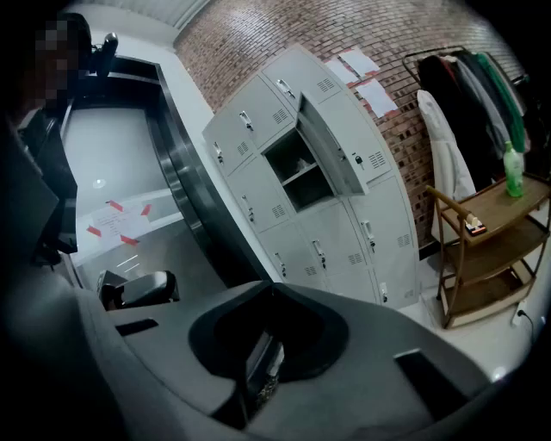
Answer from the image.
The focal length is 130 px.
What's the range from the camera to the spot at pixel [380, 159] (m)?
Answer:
0.482m
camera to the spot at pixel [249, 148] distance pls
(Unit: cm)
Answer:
73.2cm
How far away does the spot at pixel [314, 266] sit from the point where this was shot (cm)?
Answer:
81.1cm
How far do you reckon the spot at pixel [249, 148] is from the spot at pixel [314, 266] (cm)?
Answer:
86.1cm
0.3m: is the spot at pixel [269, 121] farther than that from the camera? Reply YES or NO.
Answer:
YES
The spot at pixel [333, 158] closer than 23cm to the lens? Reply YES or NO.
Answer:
NO
